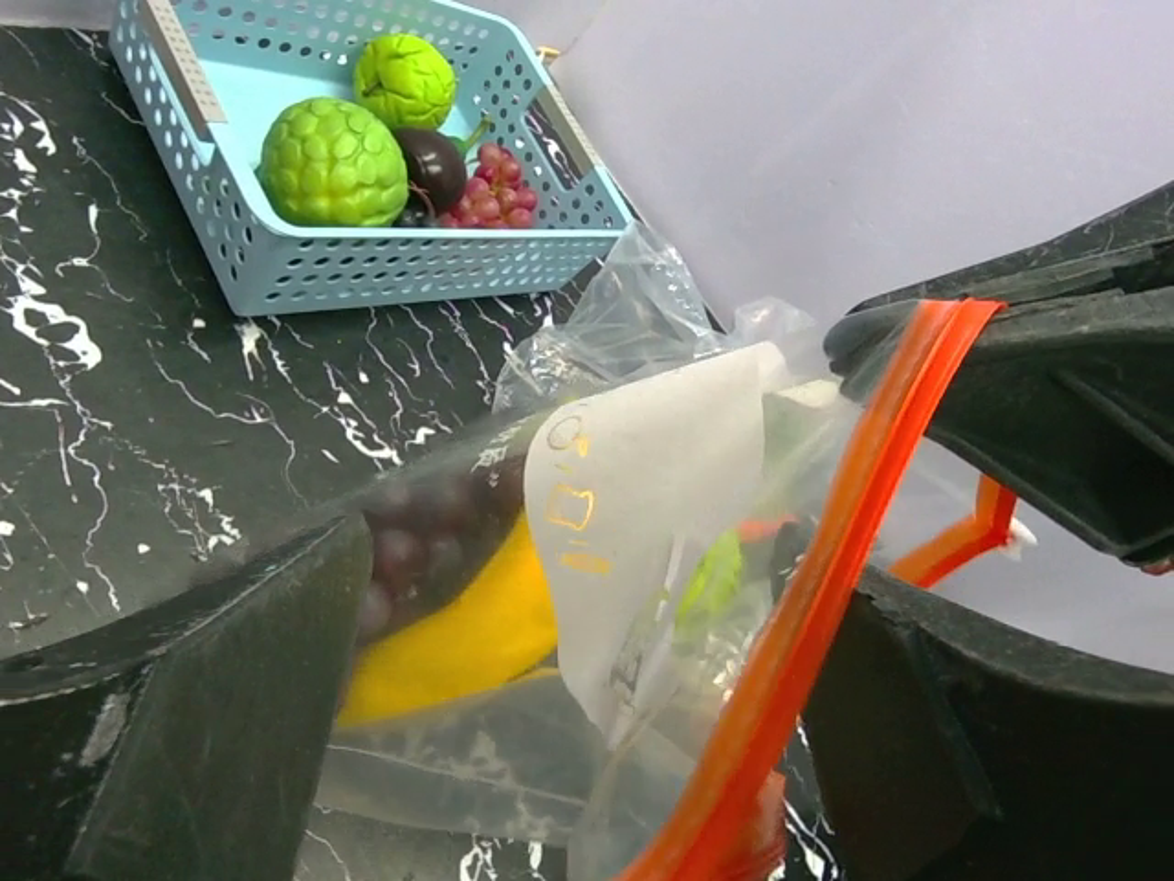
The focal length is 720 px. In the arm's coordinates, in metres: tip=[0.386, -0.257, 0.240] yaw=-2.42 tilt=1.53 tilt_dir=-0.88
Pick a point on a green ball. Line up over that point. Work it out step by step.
Green ball: at (332, 169)
Spot straight below the gripper: (565, 536)
Error right in the image: about -0.052 m
Error up in the image: about 0.233 m
Image right, in the arm's axes = (cos(yaw), sin(yaw)) = (cos(-2.42), sin(-2.42)) = (-0.751, -0.661)
Image up, in the arm's axes = (-sin(yaw), cos(yaw)) = (0.661, -0.751)
Move = error right * image right + error up * image up = -0.052 * (-0.751, -0.661) + 0.233 * (0.661, -0.751) = (0.193, -0.141) m
Target = tip + move = (0.386, -0.257) + (0.193, -0.141) = (0.579, -0.398) m
Length of the move = sqrt(0.193^2 + (-0.141)^2) = 0.239 m
Lined up already (within 0.02 m)? 0.239 >= 0.02, so no
